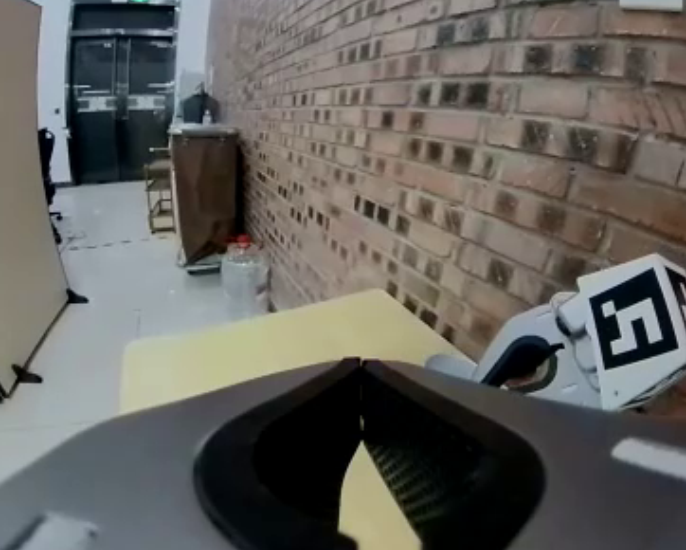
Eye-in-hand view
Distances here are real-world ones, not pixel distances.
Query: how far apart pixel x=571, y=201 and pixel x=364, y=152
Roughly is fine.
Result: 53 cm.
Query: Which has the lower depth value, pixel x=571, y=201 or pixel x=304, y=97?
Result: Pixel x=571, y=201.
Query: Okay, pixel x=110, y=69 versus pixel x=368, y=14: which one's closer to the camera?
Result: Pixel x=368, y=14.
Query: Which is farther from the spot the photo was taken from, pixel x=578, y=29 or pixel x=328, y=249?
Result: Pixel x=328, y=249.
Query: Find the distance between pixel x=364, y=152 and the camera. Roughly is fine.
Result: 72 cm.
Query: How long would a straight line from pixel x=368, y=14 to pixel x=110, y=69 be? Roughly is fine.
Result: 527 cm.
Query: dist pixel x=304, y=97 to pixel x=578, y=29? Roughly is fine.
Result: 94 cm.
